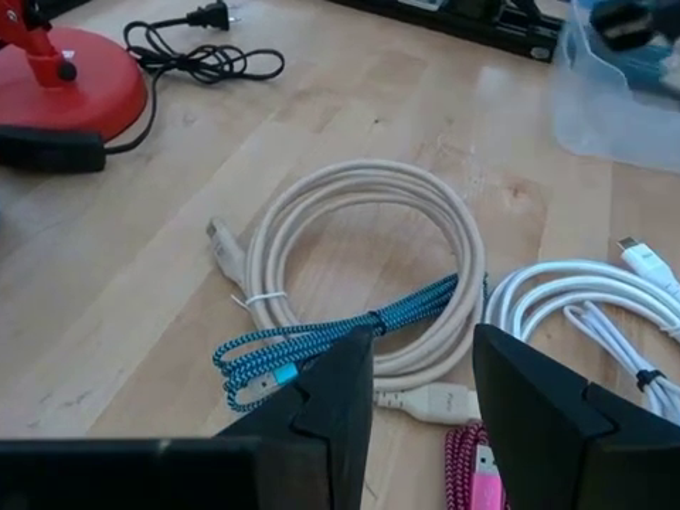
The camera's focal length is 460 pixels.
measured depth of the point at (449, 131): 387 millimetres
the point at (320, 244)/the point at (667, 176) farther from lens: The point at (667, 176)
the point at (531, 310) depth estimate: 270 millimetres
